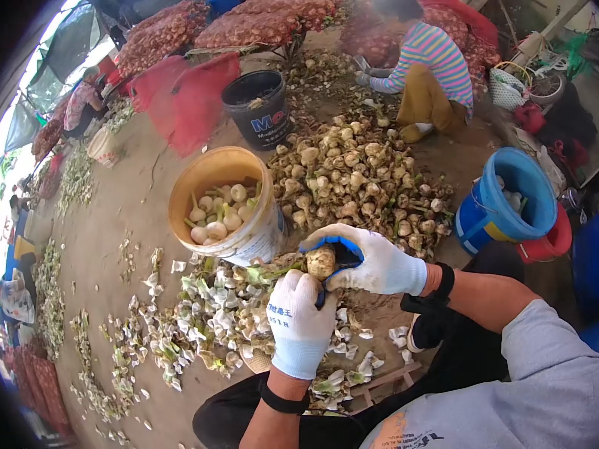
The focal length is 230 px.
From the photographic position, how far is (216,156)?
69.6 centimetres

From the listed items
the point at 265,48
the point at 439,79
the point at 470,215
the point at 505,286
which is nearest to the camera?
the point at 505,286

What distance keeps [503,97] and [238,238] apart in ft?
6.300

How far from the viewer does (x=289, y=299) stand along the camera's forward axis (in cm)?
26.3

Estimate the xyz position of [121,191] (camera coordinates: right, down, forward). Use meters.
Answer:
(-1.272, -0.239, 1.266)

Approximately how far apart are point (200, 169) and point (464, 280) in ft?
2.465

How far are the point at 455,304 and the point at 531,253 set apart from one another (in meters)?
0.913

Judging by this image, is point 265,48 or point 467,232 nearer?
point 467,232

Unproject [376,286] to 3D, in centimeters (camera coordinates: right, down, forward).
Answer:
(9.5, 7.7, 26.9)

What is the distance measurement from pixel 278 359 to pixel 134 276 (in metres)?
1.152

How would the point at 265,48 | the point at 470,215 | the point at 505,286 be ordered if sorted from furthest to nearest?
the point at 265,48 > the point at 470,215 > the point at 505,286

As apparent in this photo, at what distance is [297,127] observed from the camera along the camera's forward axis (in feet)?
3.587

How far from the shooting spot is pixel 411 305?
1.061 ft

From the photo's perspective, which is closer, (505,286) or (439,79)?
(505,286)

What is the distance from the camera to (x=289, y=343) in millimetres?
257

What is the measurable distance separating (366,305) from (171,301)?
871mm

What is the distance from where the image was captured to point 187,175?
660 millimetres

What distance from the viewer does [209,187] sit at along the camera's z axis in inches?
30.21

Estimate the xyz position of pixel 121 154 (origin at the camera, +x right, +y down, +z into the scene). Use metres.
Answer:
(-1.553, -0.600, 1.482)

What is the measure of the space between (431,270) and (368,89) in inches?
54.12

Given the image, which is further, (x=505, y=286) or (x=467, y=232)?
(x=467, y=232)

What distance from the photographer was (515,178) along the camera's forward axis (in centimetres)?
62.0

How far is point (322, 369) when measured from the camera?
0.698 m
